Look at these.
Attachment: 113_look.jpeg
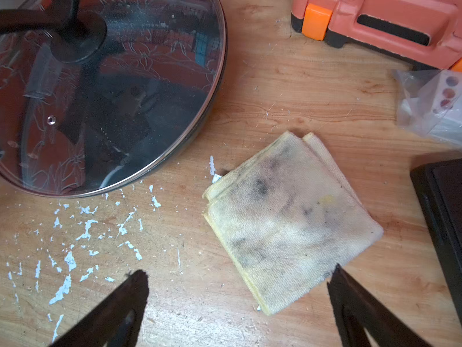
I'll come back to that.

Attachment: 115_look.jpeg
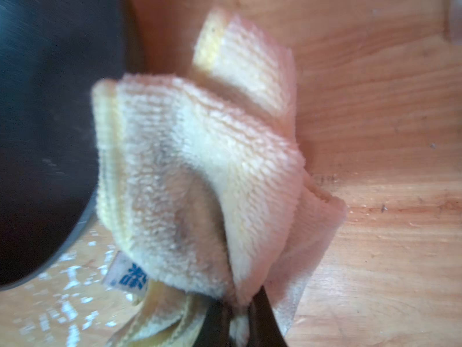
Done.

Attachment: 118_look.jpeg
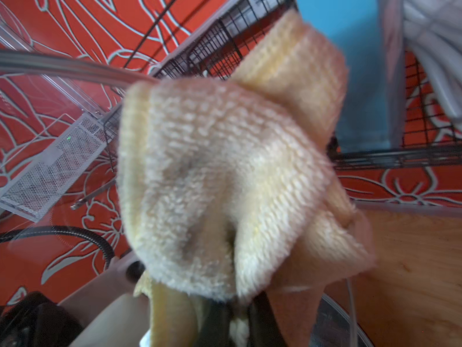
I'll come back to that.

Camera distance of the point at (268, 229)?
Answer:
6.4 centimeters
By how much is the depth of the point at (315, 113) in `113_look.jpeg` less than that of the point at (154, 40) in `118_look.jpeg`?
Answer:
6.8 centimeters
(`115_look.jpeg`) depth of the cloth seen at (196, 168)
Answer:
6.8 centimeters
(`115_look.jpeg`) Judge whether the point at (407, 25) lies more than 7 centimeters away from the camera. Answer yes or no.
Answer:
yes
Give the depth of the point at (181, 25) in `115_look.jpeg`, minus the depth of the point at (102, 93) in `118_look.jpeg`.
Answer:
-36.8 centimeters
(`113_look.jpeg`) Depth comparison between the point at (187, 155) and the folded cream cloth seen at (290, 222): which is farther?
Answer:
the point at (187, 155)
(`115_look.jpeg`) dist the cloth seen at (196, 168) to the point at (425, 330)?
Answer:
22.3 centimeters
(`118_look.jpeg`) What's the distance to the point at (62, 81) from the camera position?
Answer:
58.5 centimeters
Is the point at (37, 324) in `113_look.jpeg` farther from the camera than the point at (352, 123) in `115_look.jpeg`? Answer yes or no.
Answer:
yes
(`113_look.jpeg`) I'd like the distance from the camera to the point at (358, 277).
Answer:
21.5 centimeters
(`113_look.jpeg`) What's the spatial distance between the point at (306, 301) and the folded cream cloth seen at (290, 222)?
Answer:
8.2 centimeters
